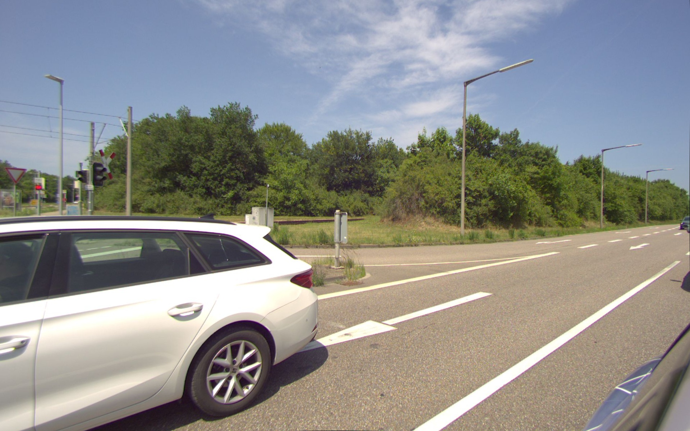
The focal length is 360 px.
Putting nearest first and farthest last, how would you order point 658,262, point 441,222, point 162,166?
point 658,262 < point 441,222 < point 162,166

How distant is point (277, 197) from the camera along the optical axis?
42258 mm

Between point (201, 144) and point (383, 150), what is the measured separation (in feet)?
99.0

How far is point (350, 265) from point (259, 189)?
3389 centimetres

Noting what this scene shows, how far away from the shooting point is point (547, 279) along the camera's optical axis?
8132mm

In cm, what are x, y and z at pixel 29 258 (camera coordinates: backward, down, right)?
(-218, 27, -190)

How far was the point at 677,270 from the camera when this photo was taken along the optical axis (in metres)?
9.53

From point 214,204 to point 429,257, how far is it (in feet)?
108

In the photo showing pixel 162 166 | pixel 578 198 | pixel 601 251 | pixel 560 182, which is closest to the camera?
pixel 601 251

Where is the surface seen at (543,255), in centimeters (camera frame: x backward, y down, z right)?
(-1307, 157, 745)

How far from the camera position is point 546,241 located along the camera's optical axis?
64.7 feet

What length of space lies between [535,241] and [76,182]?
25472 mm

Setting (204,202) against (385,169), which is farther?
(385,169)

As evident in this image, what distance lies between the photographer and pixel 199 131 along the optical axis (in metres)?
42.5

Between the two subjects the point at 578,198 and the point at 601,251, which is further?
the point at 578,198

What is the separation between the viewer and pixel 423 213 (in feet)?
90.8

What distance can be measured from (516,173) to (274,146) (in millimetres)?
30066

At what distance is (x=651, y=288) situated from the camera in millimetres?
7275

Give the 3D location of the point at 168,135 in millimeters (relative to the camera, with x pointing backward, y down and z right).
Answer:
(-41423, -8530, -20012)

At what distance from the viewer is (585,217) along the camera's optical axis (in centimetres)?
4433

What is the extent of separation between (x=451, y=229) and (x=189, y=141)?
3203 cm

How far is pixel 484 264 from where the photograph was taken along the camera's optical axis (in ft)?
34.9

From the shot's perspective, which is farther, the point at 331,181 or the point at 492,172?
the point at 331,181
